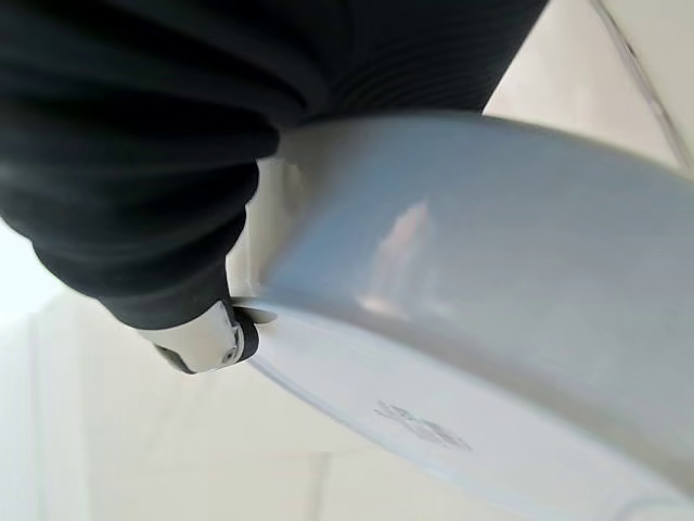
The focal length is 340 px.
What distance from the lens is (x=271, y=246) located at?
92 millimetres

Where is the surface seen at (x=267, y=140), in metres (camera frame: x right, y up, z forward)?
(-0.011, 0.025, 0.061)

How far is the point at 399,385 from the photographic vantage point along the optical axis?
10.0 cm

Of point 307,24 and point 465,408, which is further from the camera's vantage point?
point 465,408

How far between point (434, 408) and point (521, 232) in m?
0.062

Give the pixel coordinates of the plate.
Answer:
(487, 325)

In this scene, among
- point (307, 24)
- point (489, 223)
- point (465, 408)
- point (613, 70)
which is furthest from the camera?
point (613, 70)

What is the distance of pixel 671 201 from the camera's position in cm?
6.0

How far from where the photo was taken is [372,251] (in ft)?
0.257

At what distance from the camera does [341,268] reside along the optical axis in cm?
8.3

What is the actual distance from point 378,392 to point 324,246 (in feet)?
0.194

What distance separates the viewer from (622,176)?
2.46 inches

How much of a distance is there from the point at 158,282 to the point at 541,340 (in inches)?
3.01

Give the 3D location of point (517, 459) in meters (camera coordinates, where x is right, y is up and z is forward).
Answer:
(0.064, -0.062, 0.117)

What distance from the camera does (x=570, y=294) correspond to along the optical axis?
6.4cm

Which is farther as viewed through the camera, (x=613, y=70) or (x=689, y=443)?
(x=613, y=70)

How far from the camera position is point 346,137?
0.080 m
